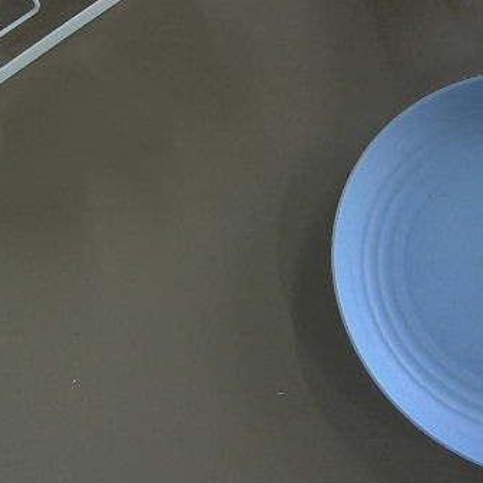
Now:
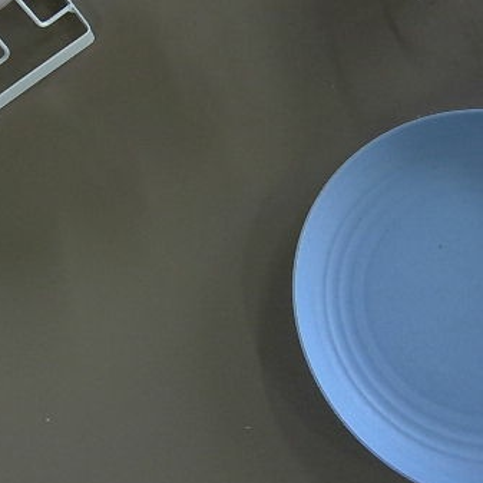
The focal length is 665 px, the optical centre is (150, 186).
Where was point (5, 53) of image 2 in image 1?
[35, 6]
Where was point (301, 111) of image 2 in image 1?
[342, 71]
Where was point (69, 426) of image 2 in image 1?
[95, 387]
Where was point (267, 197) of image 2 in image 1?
[304, 159]
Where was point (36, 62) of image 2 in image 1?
[67, 15]
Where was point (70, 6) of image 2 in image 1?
out of view
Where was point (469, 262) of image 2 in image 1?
out of view
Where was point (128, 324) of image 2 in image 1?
[157, 286]
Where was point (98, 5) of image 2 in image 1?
out of view
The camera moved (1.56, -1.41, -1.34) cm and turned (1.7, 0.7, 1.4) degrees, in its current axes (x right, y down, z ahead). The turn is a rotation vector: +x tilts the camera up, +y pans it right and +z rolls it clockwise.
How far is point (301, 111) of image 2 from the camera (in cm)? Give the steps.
Match in image 1: (342, 71)
Lens distortion: small
With the camera's turn undone = (342, 71) rotated by (-1.7, -0.7, -1.4) degrees = (330, 87)
Parallax in x = 330 - 301 = 29 px
Pixels from centre = 330 - 150 = 180 px
Depth = (focal length * move right - pixels from centre * move ahead) / parallax = (665 * 1.56 - 180 * (-1.34)) / 29 = (1037.4 - (-241.2)) / 29 = 1278.6 / 29 = 44.1 cm
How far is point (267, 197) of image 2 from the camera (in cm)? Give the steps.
Match in image 1: (304, 159)
Lens distortion: small
With the camera's turn undone = (304, 159) rotated by (-1.7, -0.7, -1.4) degrees = (295, 175)
Parallax in x = 295 - 267 = 28 px
Pixels from centre = 295 - 150 = 145 px
Depth = (focal length * move right - pixels from centre * move ahead) / parallax = (665 * 1.56 - 145 * (-1.34)) / 28 = (1037.4 - (-194.3)) / 28 = 1231.7 / 28 = 44.0 cm
